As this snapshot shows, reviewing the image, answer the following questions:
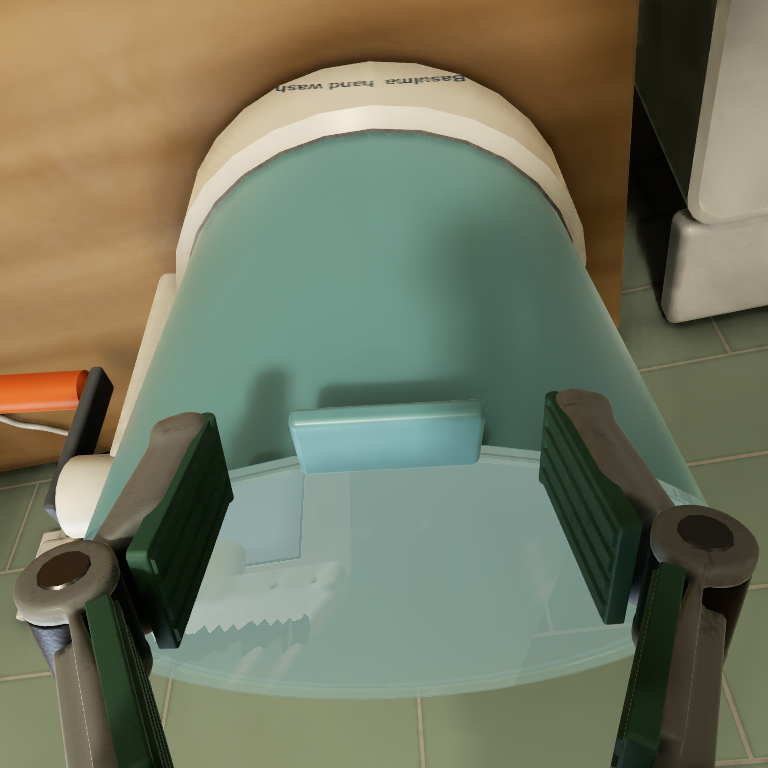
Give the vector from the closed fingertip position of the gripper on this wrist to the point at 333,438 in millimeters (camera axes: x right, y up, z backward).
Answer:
(-13, 4, -21)

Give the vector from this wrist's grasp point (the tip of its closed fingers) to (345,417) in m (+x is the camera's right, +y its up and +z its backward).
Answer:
(-0.009, 0.010, -0.017)

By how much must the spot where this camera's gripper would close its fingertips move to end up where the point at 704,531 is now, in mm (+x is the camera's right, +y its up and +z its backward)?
(50, -4, 41)

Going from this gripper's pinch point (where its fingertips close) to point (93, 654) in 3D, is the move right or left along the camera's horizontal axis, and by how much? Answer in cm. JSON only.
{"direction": "left", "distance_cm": 3.9}

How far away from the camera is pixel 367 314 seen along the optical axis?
0.21m

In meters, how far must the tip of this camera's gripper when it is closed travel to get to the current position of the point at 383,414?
0.02

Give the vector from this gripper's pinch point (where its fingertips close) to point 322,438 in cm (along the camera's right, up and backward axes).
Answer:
(-1.6, 0.4, -2.1)

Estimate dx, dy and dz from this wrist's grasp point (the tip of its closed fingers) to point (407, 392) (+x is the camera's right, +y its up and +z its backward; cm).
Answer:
(0.7, 1.6, -5.2)

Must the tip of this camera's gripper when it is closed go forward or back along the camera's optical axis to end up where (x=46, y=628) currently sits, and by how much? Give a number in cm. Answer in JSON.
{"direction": "back", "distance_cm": 4.4}

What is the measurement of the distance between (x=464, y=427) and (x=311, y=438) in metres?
0.04

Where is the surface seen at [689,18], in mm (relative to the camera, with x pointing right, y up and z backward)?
(200, 240, -399)

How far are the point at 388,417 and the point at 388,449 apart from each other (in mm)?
13

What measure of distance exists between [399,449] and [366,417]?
1.6cm

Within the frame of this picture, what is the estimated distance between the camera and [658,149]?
73.0cm

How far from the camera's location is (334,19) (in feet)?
1.09

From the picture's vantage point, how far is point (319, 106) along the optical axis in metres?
0.32

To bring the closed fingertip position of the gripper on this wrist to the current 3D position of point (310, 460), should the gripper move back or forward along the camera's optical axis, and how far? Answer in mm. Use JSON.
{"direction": "forward", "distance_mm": 29}

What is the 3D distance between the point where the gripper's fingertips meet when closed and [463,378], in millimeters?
66

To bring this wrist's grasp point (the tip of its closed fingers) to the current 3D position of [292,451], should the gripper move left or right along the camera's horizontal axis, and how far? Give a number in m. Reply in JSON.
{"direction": "left", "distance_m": 0.026}

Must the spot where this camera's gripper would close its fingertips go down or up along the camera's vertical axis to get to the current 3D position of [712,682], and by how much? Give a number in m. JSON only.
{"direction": "down", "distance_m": 0.021}
